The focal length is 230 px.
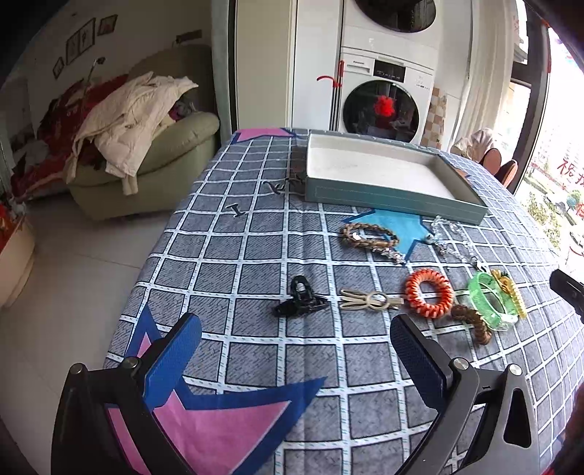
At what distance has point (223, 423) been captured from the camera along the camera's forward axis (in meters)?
0.112

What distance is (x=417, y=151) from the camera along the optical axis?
0.398 metres

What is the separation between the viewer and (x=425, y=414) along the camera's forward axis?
0.362 feet

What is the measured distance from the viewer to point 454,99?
1025 millimetres

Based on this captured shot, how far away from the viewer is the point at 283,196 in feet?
0.941

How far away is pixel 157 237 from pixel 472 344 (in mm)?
1229

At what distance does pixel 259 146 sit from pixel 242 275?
0.331m

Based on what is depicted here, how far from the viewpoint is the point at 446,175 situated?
14.34 inches

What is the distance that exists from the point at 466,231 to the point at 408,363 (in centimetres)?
28.0

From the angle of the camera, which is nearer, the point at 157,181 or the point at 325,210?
the point at 325,210

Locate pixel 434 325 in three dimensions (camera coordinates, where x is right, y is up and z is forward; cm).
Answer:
(12.3, -6.7, 16.3)

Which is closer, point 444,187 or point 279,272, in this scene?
point 279,272

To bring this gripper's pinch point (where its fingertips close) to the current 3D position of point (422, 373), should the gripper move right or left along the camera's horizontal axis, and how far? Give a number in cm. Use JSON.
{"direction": "right", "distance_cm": 5.1}

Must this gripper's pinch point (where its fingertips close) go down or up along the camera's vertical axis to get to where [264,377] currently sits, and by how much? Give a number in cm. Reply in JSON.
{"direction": "down", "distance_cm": 5.4}

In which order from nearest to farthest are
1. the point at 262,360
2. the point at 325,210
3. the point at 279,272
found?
1. the point at 262,360
2. the point at 279,272
3. the point at 325,210

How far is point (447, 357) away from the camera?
2.56 inches

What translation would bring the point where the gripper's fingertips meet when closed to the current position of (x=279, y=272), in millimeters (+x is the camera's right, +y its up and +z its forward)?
(-14, 14, 72)

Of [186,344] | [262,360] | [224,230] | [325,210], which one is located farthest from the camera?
[325,210]

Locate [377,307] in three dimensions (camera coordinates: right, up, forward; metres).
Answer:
(0.068, -0.047, 0.172)

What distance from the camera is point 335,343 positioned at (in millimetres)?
156

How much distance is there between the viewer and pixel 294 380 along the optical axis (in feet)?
0.447

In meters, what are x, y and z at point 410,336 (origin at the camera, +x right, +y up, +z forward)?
(0.051, -0.038, 0.084)

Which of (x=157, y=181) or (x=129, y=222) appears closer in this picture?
(x=157, y=181)

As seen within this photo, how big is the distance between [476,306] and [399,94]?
1.373m

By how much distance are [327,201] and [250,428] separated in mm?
253

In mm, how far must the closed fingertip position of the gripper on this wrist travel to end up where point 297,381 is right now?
56

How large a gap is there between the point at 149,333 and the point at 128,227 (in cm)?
124.5
